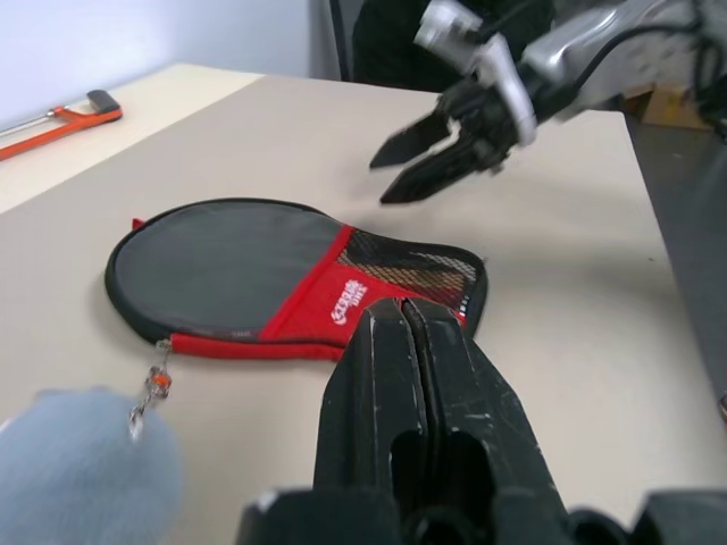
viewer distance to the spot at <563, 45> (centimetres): 30.2
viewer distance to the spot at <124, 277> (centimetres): 33.5
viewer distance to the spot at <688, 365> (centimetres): 29.0
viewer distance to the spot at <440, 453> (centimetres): 6.1
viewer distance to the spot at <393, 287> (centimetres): 33.0
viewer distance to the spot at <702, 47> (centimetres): 28.0
